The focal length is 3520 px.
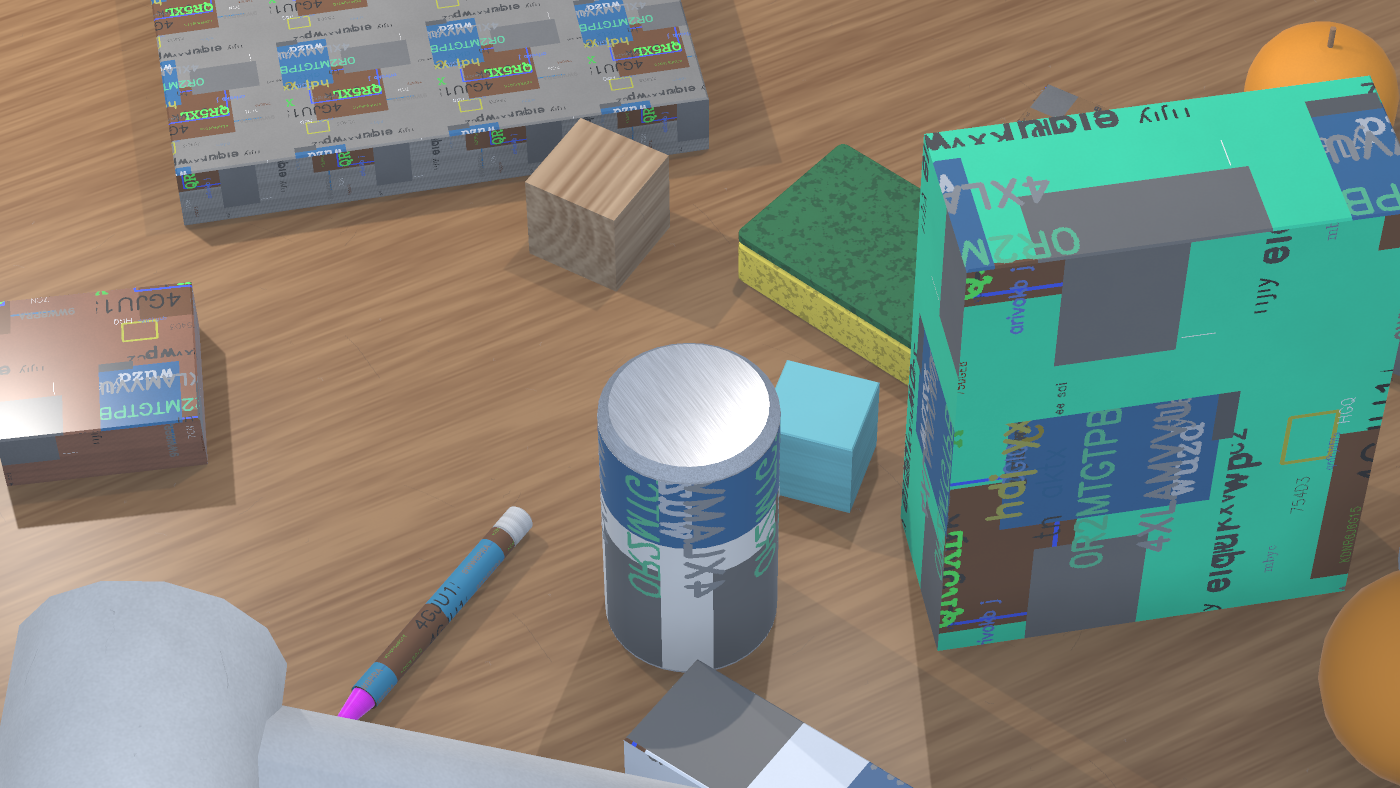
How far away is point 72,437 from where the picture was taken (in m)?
1.381

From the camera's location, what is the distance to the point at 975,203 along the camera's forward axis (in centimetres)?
120.1

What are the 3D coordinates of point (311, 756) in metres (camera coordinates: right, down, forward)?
(-0.084, 0.079, 0.765)

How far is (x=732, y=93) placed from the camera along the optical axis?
154.1 centimetres

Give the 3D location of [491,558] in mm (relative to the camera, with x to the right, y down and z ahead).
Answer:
(-81, 64, 1362)

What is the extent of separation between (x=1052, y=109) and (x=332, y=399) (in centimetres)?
32.6

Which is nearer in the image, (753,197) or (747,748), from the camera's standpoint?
(747,748)

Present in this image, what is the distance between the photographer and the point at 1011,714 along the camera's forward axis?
4.346 ft

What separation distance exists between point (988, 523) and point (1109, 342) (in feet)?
0.327

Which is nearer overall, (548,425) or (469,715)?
(469,715)

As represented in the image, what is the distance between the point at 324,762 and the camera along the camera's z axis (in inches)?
30.16

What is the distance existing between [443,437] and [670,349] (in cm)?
16.5

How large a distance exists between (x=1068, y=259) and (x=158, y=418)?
395 millimetres

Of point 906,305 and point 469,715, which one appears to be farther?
point 906,305

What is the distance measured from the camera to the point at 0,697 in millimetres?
1332

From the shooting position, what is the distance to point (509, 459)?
55.38 inches

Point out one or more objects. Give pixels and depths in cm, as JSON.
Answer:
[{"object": "cube", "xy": [598, 204], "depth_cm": 143.8}, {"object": "box", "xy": [101, 384], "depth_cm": 139.6}]

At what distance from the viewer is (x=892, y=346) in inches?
55.85
